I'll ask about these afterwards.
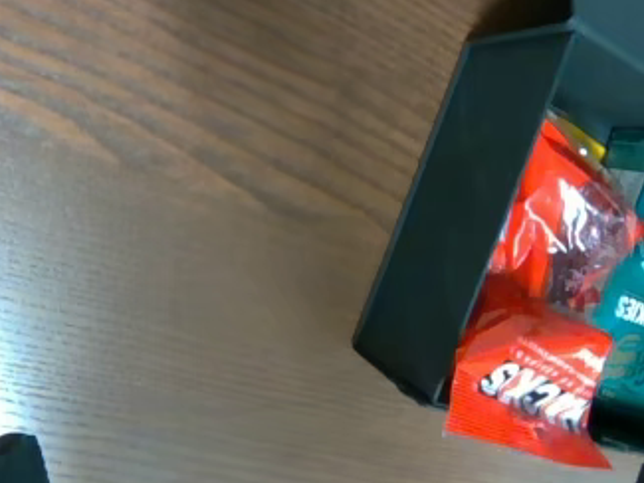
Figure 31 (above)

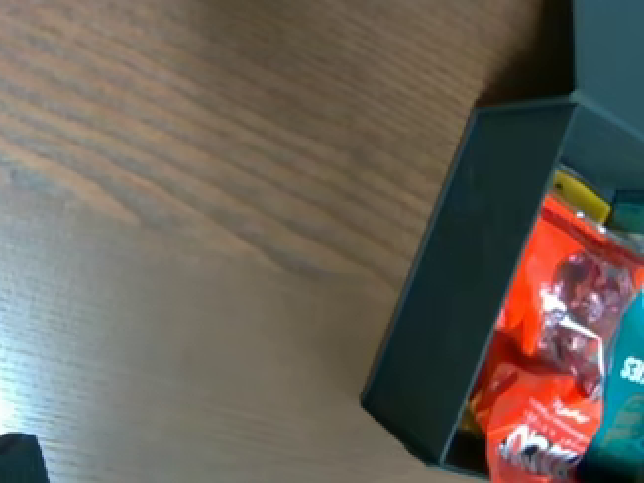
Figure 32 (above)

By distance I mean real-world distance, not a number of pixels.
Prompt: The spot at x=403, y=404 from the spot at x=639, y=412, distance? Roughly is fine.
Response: 16 centimeters

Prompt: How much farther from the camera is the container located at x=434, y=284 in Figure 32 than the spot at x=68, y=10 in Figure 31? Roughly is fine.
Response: 6 centimeters

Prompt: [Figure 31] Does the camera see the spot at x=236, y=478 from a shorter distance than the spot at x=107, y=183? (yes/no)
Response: No

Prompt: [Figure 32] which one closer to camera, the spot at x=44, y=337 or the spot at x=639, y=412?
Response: The spot at x=44, y=337

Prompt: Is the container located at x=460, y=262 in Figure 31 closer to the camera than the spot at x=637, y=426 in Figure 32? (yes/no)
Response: Yes

